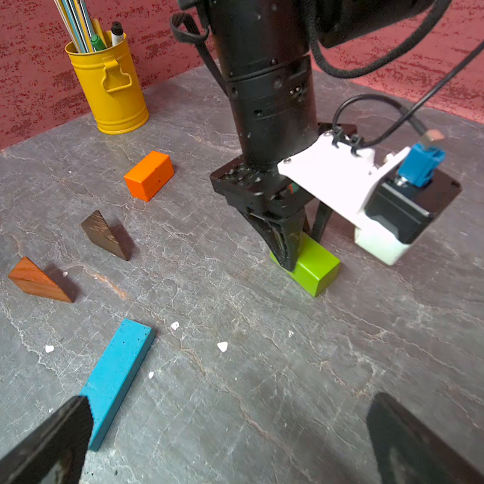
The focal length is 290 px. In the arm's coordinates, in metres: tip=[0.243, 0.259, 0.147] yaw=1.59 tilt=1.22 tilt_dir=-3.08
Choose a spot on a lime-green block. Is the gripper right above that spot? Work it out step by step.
Lime-green block: at (317, 266)
Spot straight below the gripper: (248, 478)
Gap right in the image ≈ 0.069 m
Gap up in the image ≈ 0.138 m
Image right, in the arm's axes = (cos(yaw), sin(yaw)) = (cos(1.59), sin(1.59)) = (-0.019, 1.000)
Image up, in the arm's axes = (-sin(yaw), cos(yaw)) = (-1.000, -0.019)
Move = gap right * image right + gap up * image up = 0.069 * (-0.019, 1.000) + 0.138 * (-1.000, -0.019) = (-0.139, 0.066) m
Goal = tip + move = (0.243, 0.259) + (-0.139, 0.066) = (0.104, 0.325) m
Distance to move = sqrt((-0.139)^2 + 0.066^2) = 0.154 m
Lined up (within 0.02 m)? 0.154 >= 0.02, so no
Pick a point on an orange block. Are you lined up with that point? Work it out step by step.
Orange block: at (151, 173)
Spot straight below the gripper: (248, 478)
Gap right in the image ≈ -0.107 m
Gap up in the image ≈ 0.288 m
Image right, in the arm's axes = (cos(yaw), sin(yaw)) = (cos(1.59), sin(1.59)) = (-0.019, 1.000)
Image up, in the arm's axes = (-sin(yaw), cos(yaw)) = (-1.000, -0.019)
Move = gap right * image right + gap up * image up = -0.107 * (-0.019, 1.000) + 0.288 * (-1.000, -0.019) = (-0.286, -0.112) m
Goal = tip + move = (0.243, 0.259) + (-0.286, -0.112) = (-0.043, 0.147) m
Distance to move = sqrt((-0.286)^2 + (-0.112)^2) = 0.307 m
Lined up (within 0.02 m)? 0.307 >= 0.02, so no
